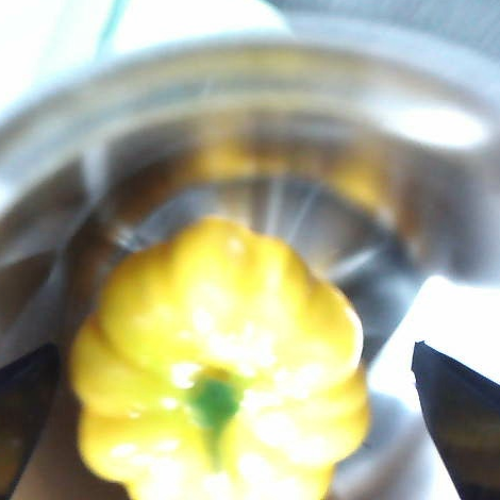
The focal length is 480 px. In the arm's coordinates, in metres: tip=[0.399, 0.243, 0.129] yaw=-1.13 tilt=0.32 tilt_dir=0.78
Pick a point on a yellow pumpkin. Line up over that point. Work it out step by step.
Yellow pumpkin: pixel (221, 405)
Where the gripper would land: (239, 358)
Gap right in the picture: about -0.003 m
Gap up in the picture: about -0.008 m
Picture right, in the arm's axes = (cos(yaw), sin(yaw)) = (cos(-1.13), sin(-1.13)) = (0.427, -0.904)
Picture up, in the arm's axes = (-sin(yaw), cos(yaw)) = (0.904, 0.427)
Move = gap right * picture right + gap up * picture up = -0.003 * (0.427, -0.904) + (-0.008) * (0.904, 0.427) = (-0.009, -0.001) m
New position = tip + move = (0.399, 0.243) + (-0.009, -0.001) = (0.390, 0.242) m
Distance to move = sqrt((-0.009)^2 + (-0.001)^2) = 0.009 m
Lined up already (within 0.02 m)? 0.009 < 0.02, so yes
